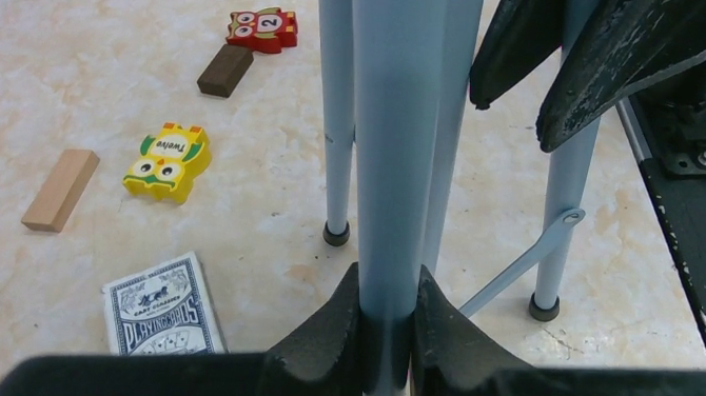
1. How wide should I open the fingers to get around the plain wooden block seen at 60,187?
0.031 metres
2. Give me the longest visible dimension of the plain wooden block seen at 60,187.
0.077 metres
3. Farther one, the yellow owl block seen at 168,161 or the card deck?
The yellow owl block
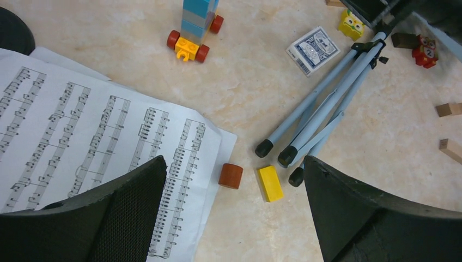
4. How wide should I open the fingers to get around the yellow block?
0.027 metres
5. Give me the longest visible dimension of the yellow block.
0.051 metres
6. Farther one, the card deck or the red cylinder?
The card deck
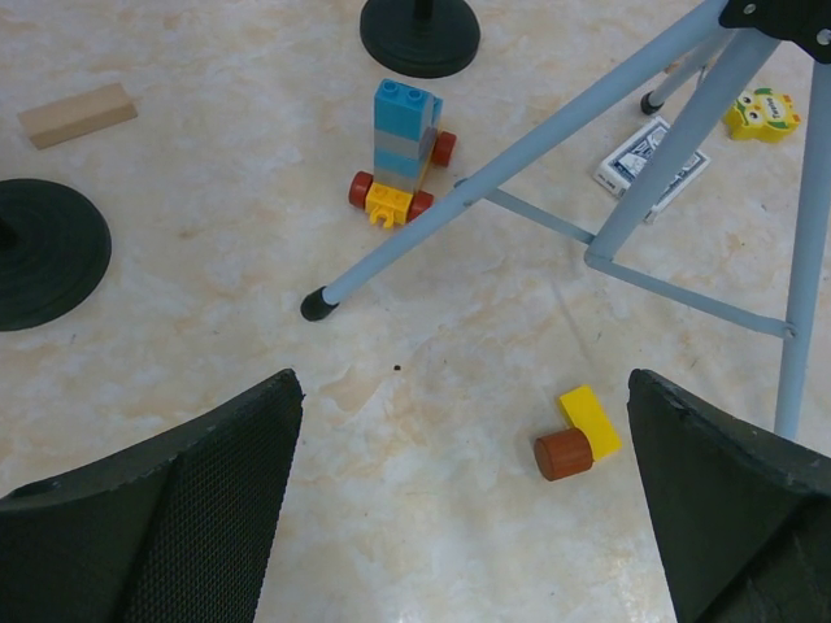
7. How wide should I open the fingers to get around the brown cylinder?
0.037 metres
